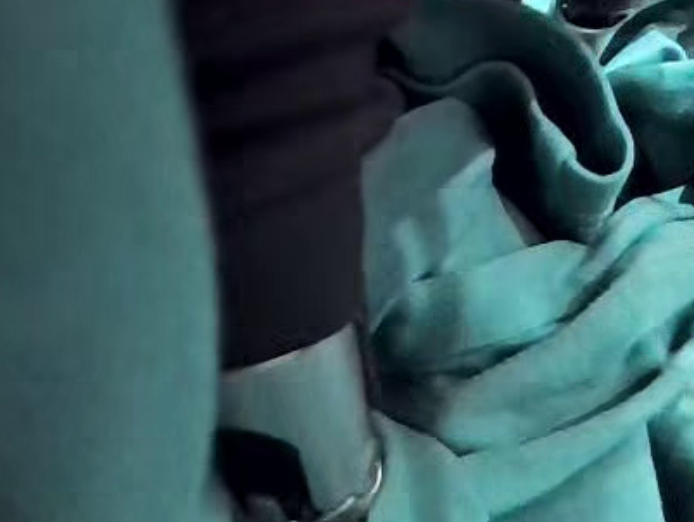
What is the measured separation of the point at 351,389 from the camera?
0.251 feet

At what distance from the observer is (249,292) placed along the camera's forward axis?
69mm

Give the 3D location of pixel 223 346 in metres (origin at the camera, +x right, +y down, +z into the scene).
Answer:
(-0.016, 0.012, 0.072)

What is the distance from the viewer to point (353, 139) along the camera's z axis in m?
0.07

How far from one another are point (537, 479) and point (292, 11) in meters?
0.08

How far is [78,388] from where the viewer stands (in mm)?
71

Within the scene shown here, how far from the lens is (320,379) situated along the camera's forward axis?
0.247 feet

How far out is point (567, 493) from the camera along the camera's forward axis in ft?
0.27

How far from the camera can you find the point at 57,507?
0.247ft

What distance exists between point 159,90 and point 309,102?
1.7 centimetres

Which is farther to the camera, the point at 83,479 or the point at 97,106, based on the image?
the point at 83,479

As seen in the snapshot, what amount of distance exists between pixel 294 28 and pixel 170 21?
1.5 cm

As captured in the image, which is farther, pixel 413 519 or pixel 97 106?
pixel 413 519

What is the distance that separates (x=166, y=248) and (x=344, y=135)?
2.6 centimetres

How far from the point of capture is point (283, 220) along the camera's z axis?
6.6 cm

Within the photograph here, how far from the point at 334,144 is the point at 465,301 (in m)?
0.04

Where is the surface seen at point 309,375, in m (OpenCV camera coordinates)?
(-0.005, 0.016, 0.075)

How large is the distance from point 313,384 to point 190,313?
0.064 feet

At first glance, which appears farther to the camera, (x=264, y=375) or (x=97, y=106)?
(x=264, y=375)

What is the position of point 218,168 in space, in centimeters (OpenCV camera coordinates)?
(-1.5, -1.1, 6.2)

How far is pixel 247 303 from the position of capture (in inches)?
2.75
